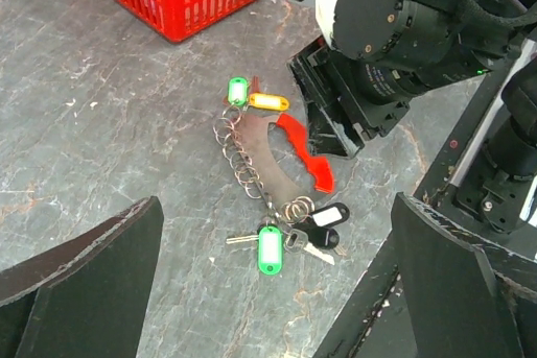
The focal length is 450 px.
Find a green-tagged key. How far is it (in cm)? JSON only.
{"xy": [267, 234], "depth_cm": 44.1}
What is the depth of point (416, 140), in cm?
55.4
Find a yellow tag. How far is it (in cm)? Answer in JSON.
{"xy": [277, 102], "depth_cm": 53.4}
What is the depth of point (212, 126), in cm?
52.1
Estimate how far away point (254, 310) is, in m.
0.40
